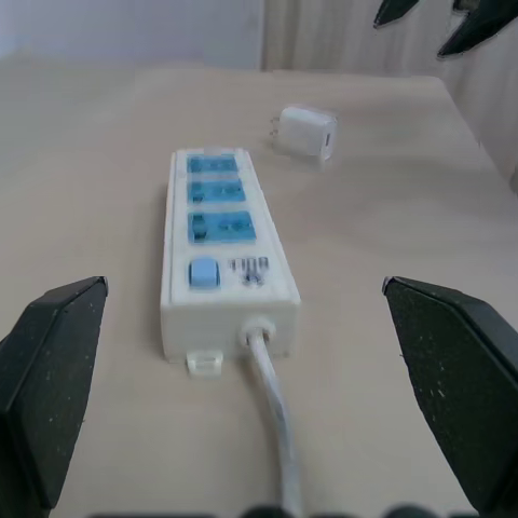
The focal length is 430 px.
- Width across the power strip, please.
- 53 millimeters
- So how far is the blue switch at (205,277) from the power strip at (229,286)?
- 10 millimeters
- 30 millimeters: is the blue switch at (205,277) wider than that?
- No
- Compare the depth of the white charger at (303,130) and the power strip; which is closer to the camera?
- The power strip
